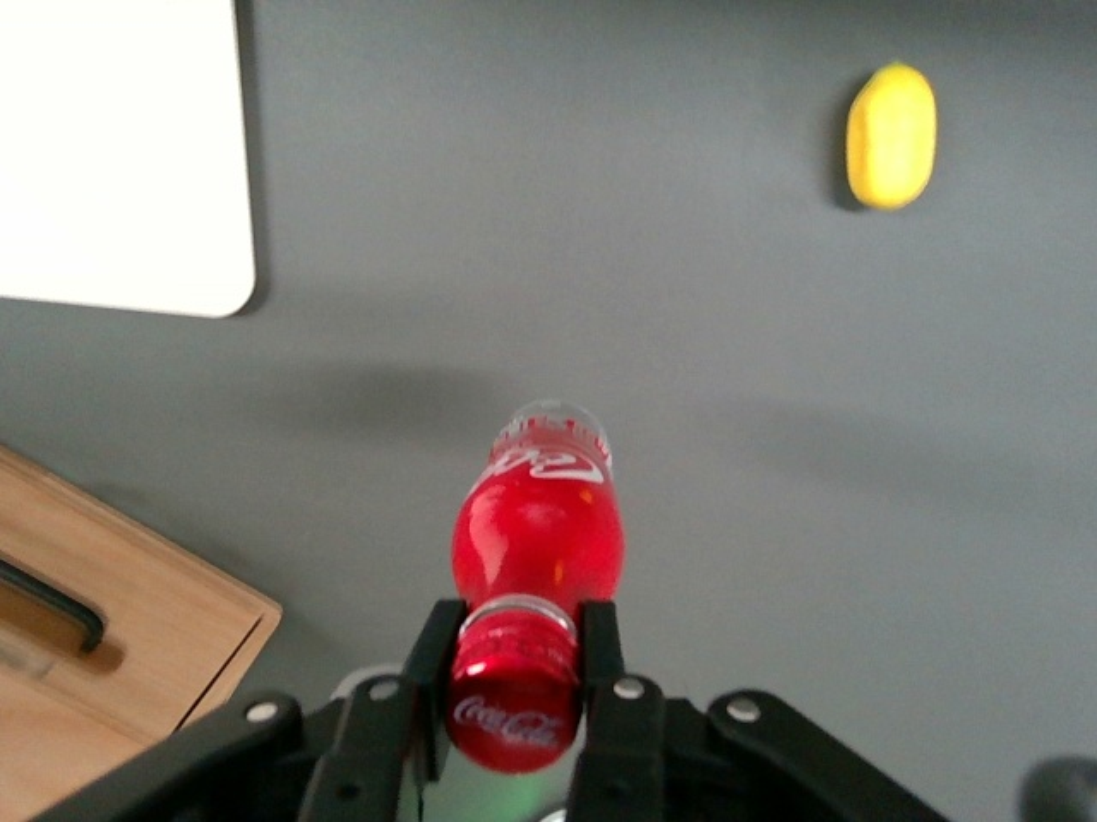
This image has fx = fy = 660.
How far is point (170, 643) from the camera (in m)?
0.512
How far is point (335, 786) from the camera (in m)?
0.078
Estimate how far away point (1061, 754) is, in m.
0.638
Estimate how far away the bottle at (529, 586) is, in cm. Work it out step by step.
Physical size ≈ 4.1 cm
Endpoints: (456, 584), (614, 590)
Size in pixels = √((614 − 456)² + (590 − 584)²) = 158 px
Depth = focal length × physical size ÷ size in pixels = 660 × 4.1 ÷ 158 = 17.1 cm
